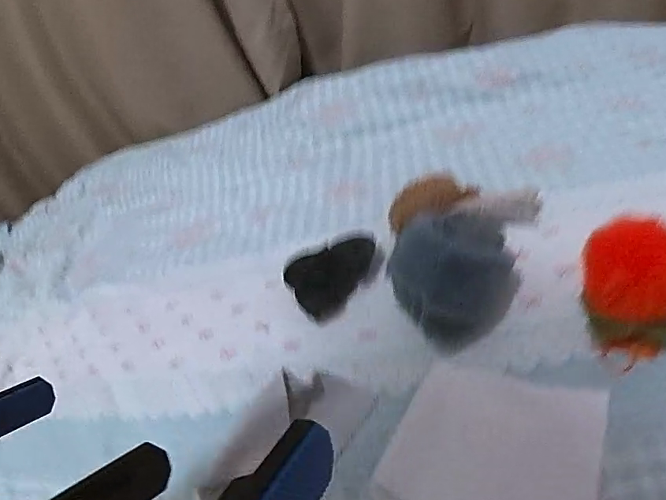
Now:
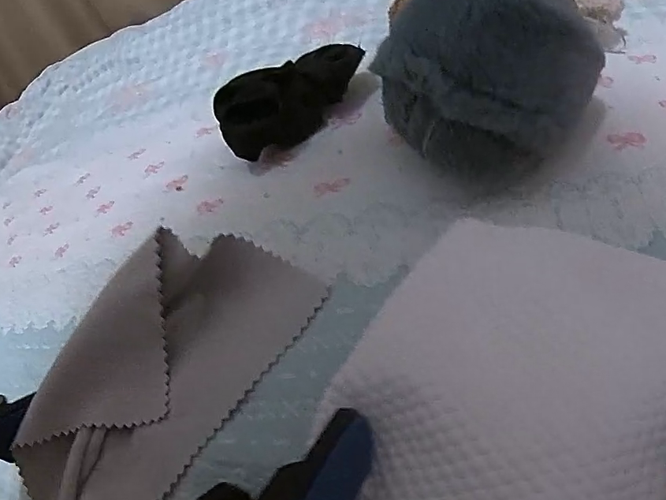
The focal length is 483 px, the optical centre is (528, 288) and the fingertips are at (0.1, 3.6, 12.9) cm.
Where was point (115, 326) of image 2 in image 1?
[260, 421]
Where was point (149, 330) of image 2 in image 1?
[281, 424]
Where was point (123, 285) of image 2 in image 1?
[263, 399]
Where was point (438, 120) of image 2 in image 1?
[425, 312]
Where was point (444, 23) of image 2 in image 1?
[423, 268]
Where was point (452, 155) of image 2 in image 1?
[434, 327]
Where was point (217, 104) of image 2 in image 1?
[288, 279]
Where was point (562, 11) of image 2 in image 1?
[484, 256]
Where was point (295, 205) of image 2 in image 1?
[349, 347]
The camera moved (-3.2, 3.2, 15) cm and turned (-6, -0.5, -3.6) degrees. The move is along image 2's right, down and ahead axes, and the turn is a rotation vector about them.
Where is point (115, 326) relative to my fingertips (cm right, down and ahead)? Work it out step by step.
Same point in image 1: (260, 421)
Lens distortion: too large to triangulate
Depth ≈ 11.7 cm
Right of the camera ≈ -13.9 cm
Down from the camera ≈ 1.3 cm
From the fingertips = (right, down, depth) - fingertips = (-13.9, 1.3, 11.7) - (0.1, 3.6, 12.9) = (-14.0, -2.3, -1.2) cm
Between the fingers? no
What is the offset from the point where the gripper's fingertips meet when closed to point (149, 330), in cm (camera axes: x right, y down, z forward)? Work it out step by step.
Same point in image 1: (281, 424)
Lens distortion: too large to triangulate
Depth ≈ 12.4 cm
Right of the camera ≈ -12.7 cm
Down from the camera ≈ 1.4 cm
From the fingertips = (right, down, depth) - fingertips = (-12.7, 1.4, 12.4) - (0.1, 3.6, 12.9) = (-12.8, -2.2, -0.5) cm
Between the fingers? no
